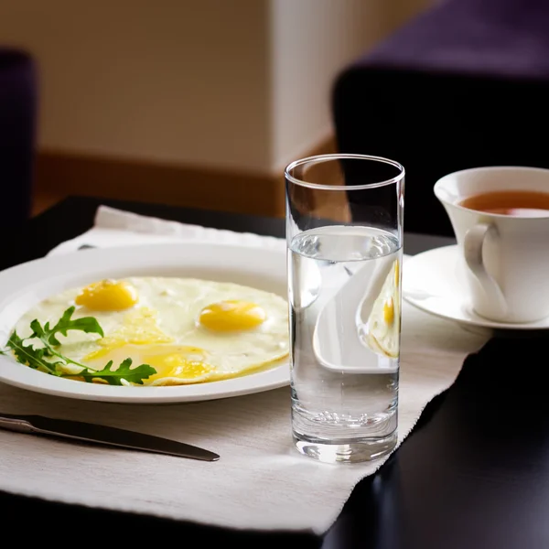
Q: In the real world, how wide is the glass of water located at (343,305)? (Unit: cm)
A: 5.4 cm
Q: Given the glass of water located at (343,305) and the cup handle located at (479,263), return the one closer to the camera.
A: the glass of water
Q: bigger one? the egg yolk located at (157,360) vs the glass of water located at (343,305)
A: the glass of water
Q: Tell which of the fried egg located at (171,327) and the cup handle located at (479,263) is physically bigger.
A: the fried egg
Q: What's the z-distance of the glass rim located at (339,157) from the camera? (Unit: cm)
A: 75.8 cm
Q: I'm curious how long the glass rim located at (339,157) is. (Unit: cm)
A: 6.2 cm
